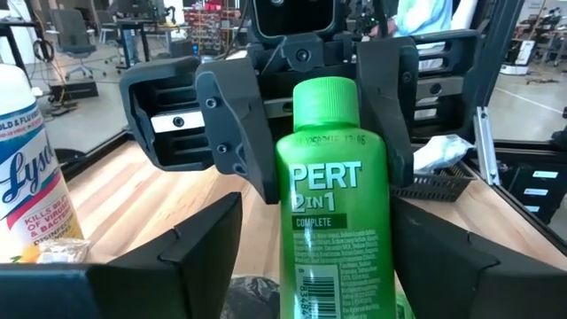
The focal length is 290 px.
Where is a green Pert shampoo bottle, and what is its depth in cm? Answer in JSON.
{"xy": [335, 262], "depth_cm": 8.5}
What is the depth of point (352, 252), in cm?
8.5
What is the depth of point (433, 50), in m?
0.161
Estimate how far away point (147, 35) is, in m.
4.588
